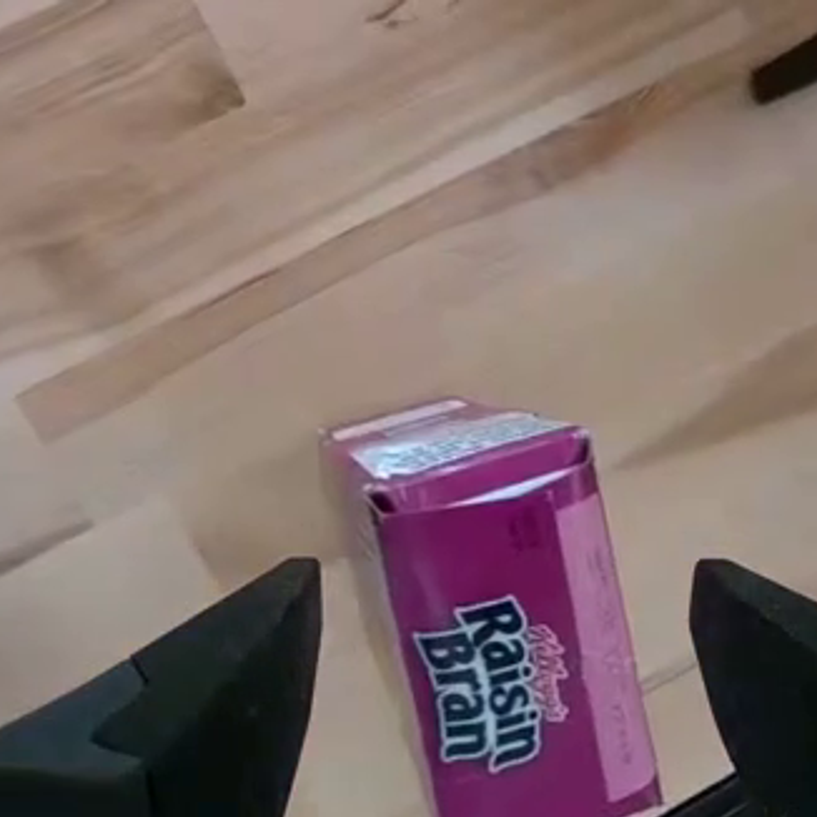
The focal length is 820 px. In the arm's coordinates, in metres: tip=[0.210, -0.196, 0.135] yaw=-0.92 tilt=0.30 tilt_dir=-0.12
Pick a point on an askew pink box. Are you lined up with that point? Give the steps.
Askew pink box: pixel (469, 489)
Spot straight below the gripper: (461, 541)
Offset right in the picture ≈ 0.001 m
Offset up in the picture ≈ 0.009 m
Picture right, in the arm's axes = (cos(yaw), sin(yaw)) = (cos(-0.92), sin(-0.92)) = (0.606, -0.796)
Picture up, in the arm's axes = (-sin(yaw), cos(yaw)) = (0.796, 0.606)
Move = offset right * picture right + offset up * picture up = 0.001 * (0.606, -0.796) + 0.009 * (0.796, 0.606) = (0.008, 0.005) m
New position = tip + move = (0.210, -0.196) + (0.008, 0.005) = (0.218, -0.191) m
Distance to move = sqrt(0.008^2 + 0.005^2) = 0.009 m
Lined up (within 0.02 m)? 0.009 < 0.02, so yes
